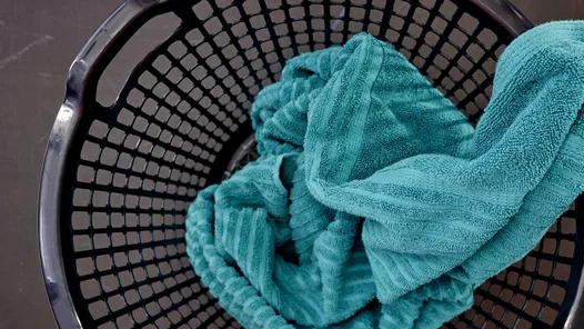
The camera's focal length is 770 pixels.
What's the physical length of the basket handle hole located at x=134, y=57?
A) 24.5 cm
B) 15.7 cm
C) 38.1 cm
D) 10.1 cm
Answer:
D
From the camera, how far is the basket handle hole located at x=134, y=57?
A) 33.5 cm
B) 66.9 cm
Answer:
B
